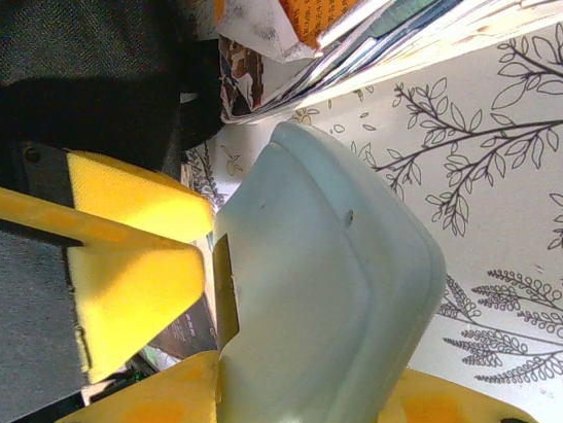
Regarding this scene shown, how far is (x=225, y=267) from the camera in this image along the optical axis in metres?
0.113

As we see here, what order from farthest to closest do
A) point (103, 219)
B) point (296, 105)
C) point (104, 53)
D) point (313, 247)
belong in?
point (104, 53) → point (296, 105) → point (103, 219) → point (313, 247)

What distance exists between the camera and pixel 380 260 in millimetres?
64

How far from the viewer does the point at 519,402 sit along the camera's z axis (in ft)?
0.362

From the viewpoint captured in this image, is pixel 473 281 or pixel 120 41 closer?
pixel 473 281

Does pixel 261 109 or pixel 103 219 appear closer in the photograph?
pixel 103 219

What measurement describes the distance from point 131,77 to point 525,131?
160mm

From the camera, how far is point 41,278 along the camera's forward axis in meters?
0.087

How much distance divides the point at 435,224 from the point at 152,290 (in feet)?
0.273

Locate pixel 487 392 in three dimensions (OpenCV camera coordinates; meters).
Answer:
(0.062, 0.054, 0.118)

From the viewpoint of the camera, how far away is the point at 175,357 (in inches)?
13.42

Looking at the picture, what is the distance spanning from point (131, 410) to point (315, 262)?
1.64 inches

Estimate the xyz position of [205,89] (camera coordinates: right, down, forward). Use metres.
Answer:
(-0.038, -0.061, 0.202)

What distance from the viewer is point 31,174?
159 mm

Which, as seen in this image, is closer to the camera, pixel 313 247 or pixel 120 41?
pixel 313 247

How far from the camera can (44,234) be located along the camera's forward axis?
89mm

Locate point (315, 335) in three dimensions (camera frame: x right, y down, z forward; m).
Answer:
(0.006, 0.022, 0.070)

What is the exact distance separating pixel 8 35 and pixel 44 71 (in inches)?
0.64

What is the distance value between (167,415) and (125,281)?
0.123 ft

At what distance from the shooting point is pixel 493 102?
0.329 feet

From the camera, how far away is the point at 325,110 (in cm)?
14.8

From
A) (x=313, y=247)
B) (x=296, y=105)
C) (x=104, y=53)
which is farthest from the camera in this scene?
(x=104, y=53)

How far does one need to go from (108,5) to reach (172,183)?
78 mm
